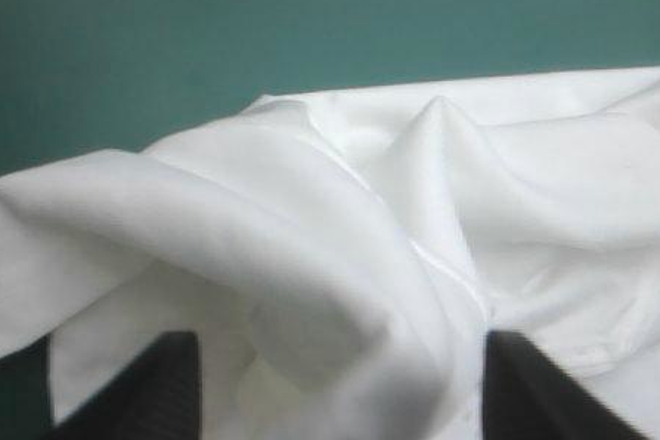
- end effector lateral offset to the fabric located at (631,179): right 9.7 centimetres
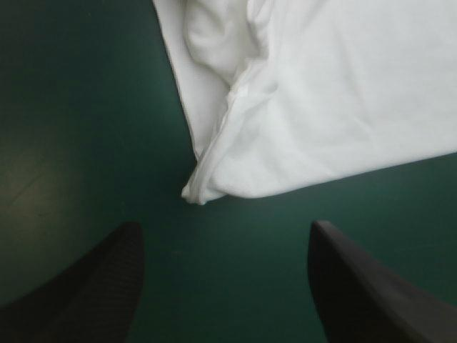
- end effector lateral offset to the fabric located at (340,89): right 8.4 centimetres
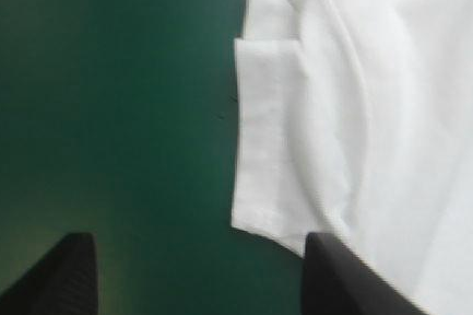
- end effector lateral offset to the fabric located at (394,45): right 10.4 centimetres
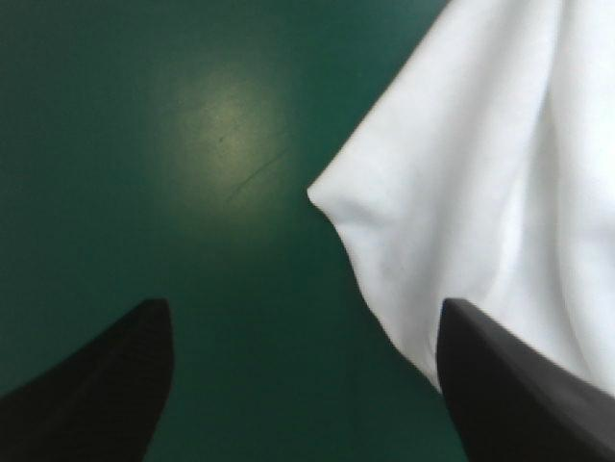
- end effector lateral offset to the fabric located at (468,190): right 5.3 centimetres
